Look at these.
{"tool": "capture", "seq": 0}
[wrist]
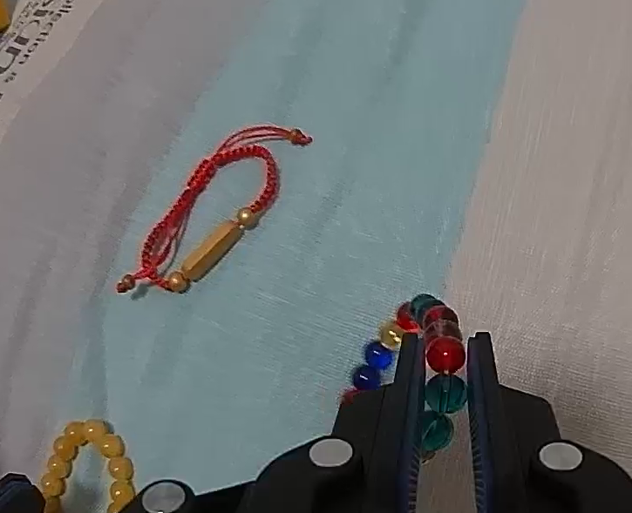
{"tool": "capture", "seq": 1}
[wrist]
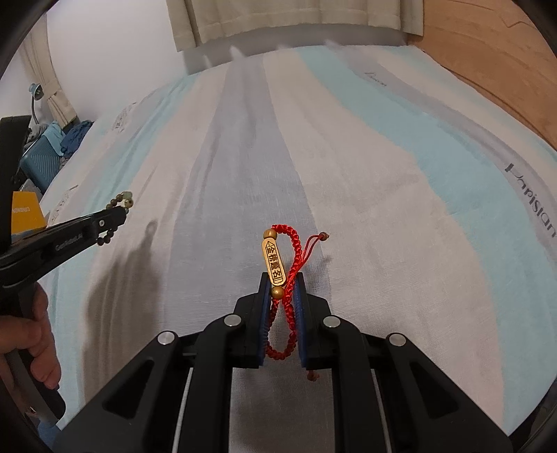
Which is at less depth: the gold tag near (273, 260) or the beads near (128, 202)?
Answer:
the gold tag
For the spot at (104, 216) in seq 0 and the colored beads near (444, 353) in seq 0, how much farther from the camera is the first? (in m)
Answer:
0.129 meters
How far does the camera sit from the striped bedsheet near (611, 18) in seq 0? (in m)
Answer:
0.222 meters
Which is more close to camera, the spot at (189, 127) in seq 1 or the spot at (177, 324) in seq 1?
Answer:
the spot at (177, 324) in seq 1
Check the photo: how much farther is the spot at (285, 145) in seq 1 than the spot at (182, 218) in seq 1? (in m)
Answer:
0.063 meters
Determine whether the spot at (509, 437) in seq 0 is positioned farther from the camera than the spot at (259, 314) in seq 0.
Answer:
no
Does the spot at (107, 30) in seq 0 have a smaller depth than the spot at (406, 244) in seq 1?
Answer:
no
